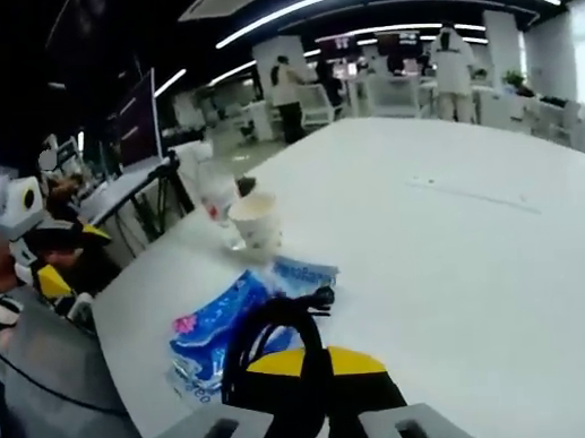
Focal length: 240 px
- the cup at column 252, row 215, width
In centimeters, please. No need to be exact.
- 5 cm
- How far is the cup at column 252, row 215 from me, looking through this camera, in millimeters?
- 308 mm
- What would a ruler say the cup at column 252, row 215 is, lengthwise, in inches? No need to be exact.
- 4 in
